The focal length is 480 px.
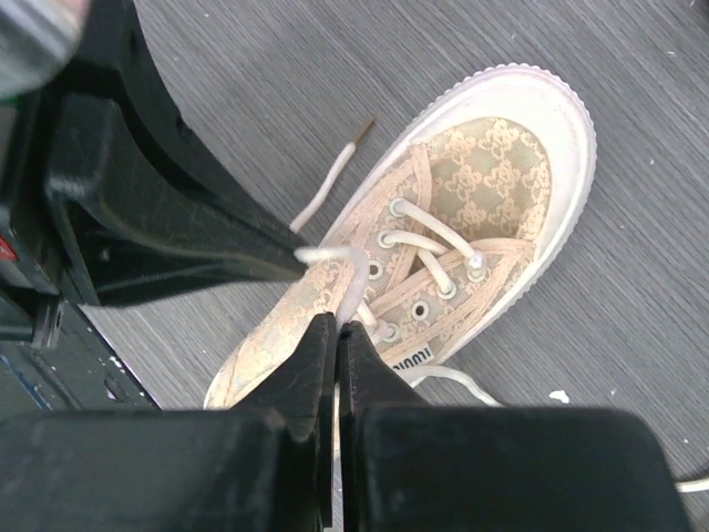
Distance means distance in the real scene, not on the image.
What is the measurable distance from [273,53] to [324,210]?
9.2cm

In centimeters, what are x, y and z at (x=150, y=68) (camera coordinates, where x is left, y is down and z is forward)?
(5.3, -5.1, 12.2)

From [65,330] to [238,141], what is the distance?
16.3 cm

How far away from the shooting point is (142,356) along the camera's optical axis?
0.292m

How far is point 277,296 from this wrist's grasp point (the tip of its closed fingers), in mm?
134

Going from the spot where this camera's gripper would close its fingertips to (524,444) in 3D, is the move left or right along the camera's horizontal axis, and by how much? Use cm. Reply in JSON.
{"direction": "right", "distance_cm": 1.7}

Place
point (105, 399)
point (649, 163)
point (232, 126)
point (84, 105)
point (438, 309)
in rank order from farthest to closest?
point (105, 399)
point (232, 126)
point (649, 163)
point (438, 309)
point (84, 105)

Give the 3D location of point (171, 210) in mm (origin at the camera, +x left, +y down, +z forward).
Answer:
(50, -15, 130)

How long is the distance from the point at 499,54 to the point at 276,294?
177 millimetres

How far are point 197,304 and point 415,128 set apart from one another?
0.163 meters

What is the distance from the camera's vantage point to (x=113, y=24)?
10.3 centimetres

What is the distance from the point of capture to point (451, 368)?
0.866 ft

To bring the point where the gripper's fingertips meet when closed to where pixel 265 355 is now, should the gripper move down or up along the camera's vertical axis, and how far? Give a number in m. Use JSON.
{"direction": "down", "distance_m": 0.020}

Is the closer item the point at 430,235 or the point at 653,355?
the point at 430,235

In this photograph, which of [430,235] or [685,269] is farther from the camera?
[685,269]

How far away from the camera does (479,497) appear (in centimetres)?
3.1

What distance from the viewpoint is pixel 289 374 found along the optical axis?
97mm

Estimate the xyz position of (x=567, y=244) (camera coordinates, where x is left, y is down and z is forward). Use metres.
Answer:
(-0.112, -0.011, 0.253)

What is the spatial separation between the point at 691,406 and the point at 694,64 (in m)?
0.174

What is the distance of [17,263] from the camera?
103mm

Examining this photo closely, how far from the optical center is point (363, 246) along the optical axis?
21.4 cm

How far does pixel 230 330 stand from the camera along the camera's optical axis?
0.928 feet

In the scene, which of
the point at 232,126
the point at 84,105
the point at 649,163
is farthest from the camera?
the point at 232,126

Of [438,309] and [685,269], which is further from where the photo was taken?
[685,269]

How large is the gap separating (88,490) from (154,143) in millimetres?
111

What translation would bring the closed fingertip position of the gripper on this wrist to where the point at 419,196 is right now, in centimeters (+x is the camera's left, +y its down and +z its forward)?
(-3.3, -5.0, 6.4)

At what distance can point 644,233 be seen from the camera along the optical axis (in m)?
0.248
